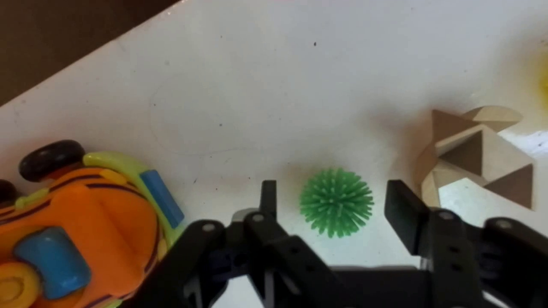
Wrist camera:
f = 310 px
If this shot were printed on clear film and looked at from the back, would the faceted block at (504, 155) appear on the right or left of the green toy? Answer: left
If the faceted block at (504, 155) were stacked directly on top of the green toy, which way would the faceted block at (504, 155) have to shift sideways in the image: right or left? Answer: left
